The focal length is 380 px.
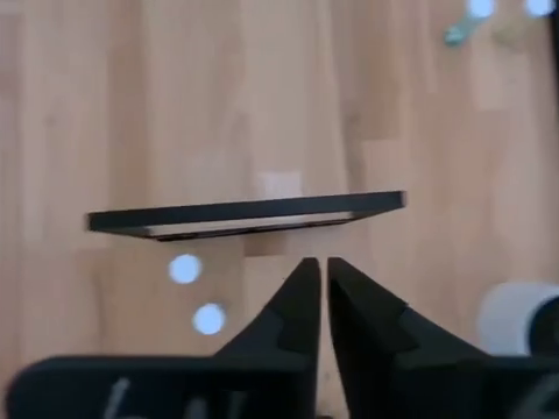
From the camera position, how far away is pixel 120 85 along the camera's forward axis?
1.371 feet

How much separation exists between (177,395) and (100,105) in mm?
443

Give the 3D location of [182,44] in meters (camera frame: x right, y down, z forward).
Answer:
(-0.098, -0.166, 0.380)

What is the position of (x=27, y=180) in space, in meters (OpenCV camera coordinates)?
(-0.270, -0.031, 0.405)

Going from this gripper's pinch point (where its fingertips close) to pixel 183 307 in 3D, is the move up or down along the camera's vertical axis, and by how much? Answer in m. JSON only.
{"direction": "down", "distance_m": 0.086}

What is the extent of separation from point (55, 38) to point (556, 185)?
594 millimetres

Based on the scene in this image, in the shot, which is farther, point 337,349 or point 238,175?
point 238,175

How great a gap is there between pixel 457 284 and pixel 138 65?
0.431 m

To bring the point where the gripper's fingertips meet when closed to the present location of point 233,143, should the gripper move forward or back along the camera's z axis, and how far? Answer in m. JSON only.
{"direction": "forward", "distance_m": 0.264}

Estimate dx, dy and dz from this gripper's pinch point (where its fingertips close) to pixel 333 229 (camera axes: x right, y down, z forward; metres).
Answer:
(0.048, 0.004, 0.308)

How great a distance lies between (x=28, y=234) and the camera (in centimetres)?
40.0

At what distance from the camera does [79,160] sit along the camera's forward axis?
1.343ft

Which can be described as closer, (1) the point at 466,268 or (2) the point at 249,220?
(2) the point at 249,220

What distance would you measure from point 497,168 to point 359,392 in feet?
1.443

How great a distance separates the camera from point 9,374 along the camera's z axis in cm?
38.8

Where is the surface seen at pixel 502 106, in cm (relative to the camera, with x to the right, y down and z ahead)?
(26.2, -12.1, 43.8)

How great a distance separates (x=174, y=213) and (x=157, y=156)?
0.161m

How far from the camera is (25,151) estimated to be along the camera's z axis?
407mm

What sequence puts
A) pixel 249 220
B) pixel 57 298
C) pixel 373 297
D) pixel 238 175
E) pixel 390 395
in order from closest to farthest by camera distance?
pixel 390 395, pixel 373 297, pixel 249 220, pixel 238 175, pixel 57 298

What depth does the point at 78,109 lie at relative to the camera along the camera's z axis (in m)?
0.414

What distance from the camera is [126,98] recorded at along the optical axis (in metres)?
0.417

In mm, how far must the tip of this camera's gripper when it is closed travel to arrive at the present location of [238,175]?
270

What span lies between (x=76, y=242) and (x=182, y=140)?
162 millimetres

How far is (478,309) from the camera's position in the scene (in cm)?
41.6

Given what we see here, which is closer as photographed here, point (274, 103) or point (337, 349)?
point (337, 349)

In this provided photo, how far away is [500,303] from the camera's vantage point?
0.392 metres

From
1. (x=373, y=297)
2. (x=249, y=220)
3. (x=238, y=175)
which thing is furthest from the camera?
(x=238, y=175)
